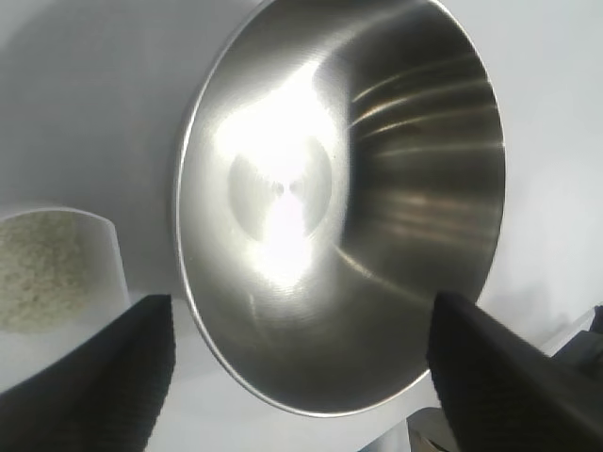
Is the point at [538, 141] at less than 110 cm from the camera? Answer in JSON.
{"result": true}
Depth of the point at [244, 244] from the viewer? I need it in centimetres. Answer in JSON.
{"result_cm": 31.0}
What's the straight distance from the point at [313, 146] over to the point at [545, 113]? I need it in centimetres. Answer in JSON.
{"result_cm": 29.7}
